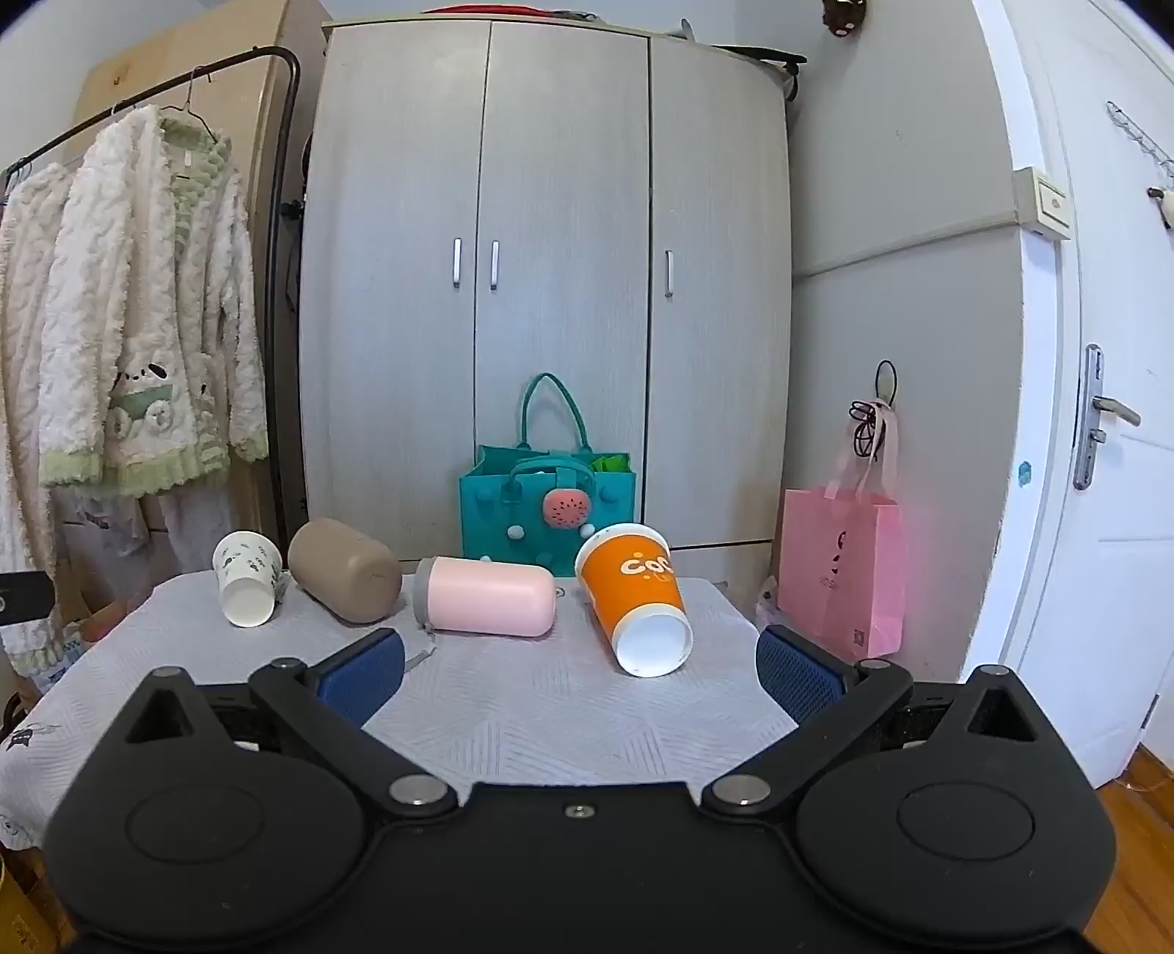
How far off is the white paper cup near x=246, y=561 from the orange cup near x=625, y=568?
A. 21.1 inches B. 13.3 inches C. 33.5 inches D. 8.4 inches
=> B
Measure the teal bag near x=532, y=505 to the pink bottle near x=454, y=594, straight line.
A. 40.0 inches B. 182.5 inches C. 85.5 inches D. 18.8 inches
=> D
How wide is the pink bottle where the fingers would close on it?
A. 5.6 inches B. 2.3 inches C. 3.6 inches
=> B
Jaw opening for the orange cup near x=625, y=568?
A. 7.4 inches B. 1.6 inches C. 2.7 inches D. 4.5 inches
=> C
